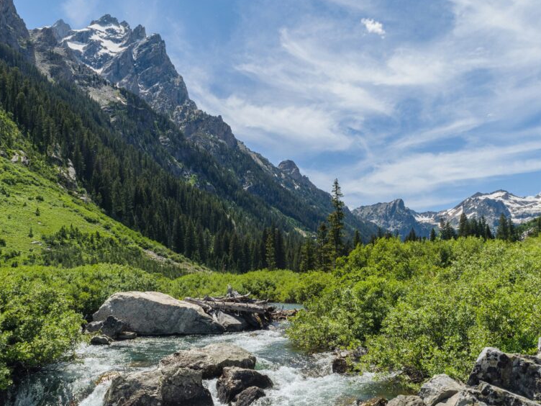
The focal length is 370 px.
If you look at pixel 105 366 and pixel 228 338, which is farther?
pixel 228 338

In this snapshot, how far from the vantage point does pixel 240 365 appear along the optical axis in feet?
75.6

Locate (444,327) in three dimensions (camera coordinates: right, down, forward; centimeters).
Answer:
(860, 621, 1874)

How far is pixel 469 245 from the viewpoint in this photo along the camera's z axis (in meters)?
51.9

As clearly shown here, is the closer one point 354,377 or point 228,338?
point 354,377

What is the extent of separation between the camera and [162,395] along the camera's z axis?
58.3 feet

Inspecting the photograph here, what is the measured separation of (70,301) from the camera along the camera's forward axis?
27363 millimetres

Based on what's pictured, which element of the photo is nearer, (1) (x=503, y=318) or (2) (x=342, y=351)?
(1) (x=503, y=318)

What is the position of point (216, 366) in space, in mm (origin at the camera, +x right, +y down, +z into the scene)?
(-3239, 9817, 22240)

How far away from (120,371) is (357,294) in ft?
57.5

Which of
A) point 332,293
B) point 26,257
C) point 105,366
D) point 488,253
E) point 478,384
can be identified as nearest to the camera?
point 478,384

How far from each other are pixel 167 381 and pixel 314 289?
45611mm

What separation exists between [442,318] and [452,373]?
11.3 feet

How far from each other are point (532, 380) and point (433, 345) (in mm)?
6429

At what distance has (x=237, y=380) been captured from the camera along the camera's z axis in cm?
1971

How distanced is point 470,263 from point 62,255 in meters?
66.8

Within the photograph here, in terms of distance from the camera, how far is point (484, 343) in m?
15.9

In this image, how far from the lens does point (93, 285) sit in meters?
42.2

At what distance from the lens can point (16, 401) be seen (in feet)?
60.7

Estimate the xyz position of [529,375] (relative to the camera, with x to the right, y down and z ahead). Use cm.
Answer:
(828, 553, 1222)

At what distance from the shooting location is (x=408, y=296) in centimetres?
2493

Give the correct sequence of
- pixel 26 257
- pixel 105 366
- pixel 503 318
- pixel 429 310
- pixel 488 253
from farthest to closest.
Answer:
pixel 26 257
pixel 488 253
pixel 105 366
pixel 429 310
pixel 503 318

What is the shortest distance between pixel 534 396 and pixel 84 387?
20.8 m
